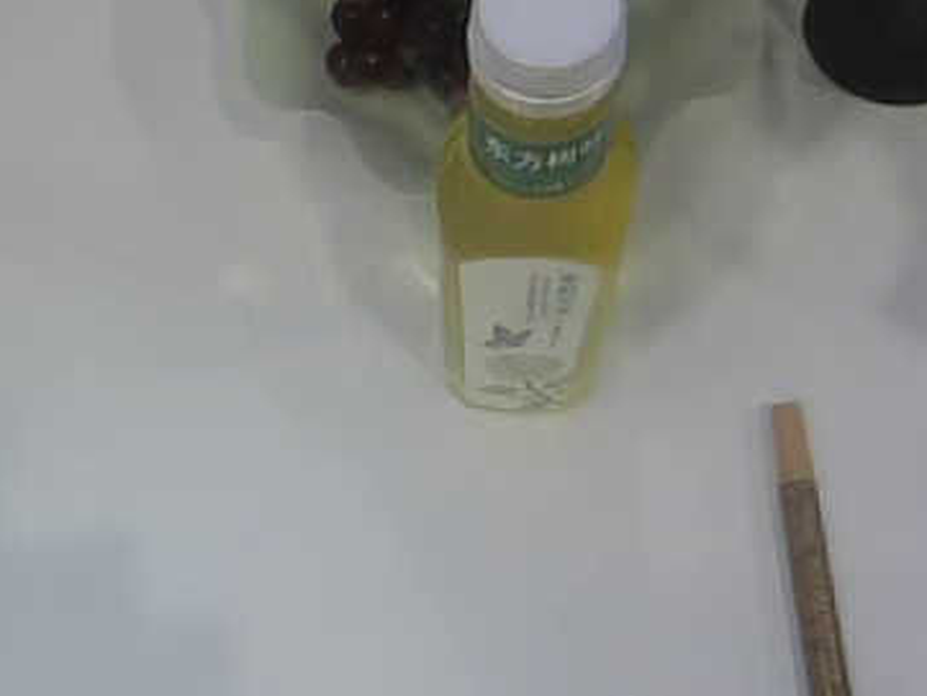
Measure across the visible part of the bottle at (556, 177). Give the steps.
Real size ≈ 5.8 cm
Edges: (440, 177), (635, 177)
Apparent size = 635 − 440 = 195 px
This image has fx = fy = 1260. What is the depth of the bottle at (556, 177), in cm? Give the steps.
Distance = focal length × real size ÷ apparent size = 1260 × 5.8 ÷ 195 = 37.5 cm
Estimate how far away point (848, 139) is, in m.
0.532
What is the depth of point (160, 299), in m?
0.523
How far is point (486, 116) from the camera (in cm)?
34.4
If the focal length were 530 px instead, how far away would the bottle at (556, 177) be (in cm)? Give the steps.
Distance = focal length × real size ÷ apparent size = 530 × 5.8 ÷ 195 = 15.8 cm
